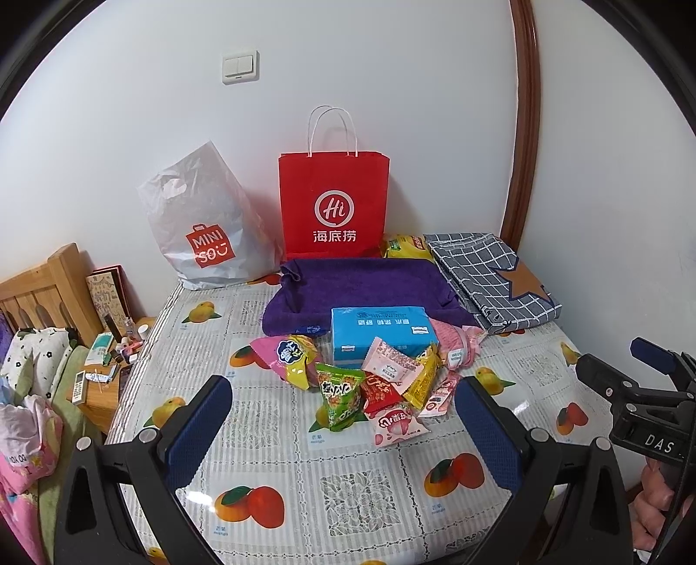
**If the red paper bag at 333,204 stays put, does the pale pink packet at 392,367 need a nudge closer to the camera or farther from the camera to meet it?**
farther

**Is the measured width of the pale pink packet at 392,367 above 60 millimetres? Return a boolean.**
false

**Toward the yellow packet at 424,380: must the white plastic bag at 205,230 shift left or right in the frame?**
right

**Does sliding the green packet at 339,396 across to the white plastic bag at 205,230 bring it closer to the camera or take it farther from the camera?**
farther

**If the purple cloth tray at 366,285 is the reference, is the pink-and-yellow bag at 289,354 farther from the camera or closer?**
closer

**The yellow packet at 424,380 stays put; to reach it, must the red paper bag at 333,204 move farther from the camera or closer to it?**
closer

